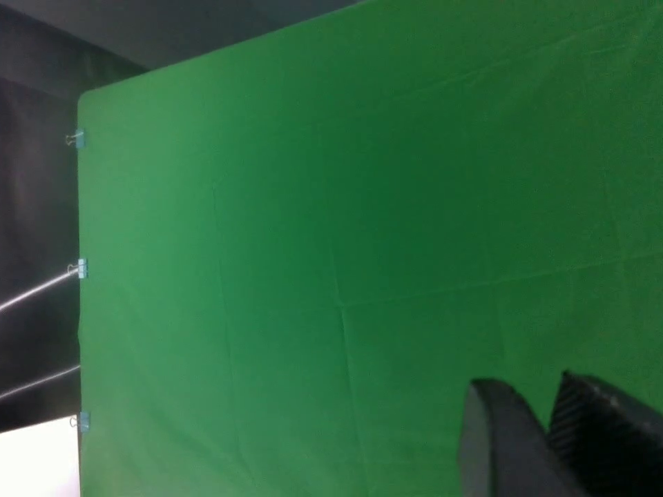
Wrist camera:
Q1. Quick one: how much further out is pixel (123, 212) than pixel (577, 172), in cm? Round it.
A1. About 29 centimeters.

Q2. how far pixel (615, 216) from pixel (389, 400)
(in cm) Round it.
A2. Around 32 centimeters, point to point.

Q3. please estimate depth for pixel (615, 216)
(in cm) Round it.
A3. Pixel (615, 216) sits about 65 centimeters away.

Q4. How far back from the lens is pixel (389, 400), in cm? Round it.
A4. That's 75 centimeters.

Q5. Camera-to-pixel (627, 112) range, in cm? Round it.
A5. 65 centimeters or so.

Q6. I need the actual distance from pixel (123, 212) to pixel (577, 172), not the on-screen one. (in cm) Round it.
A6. About 64 centimeters apart.

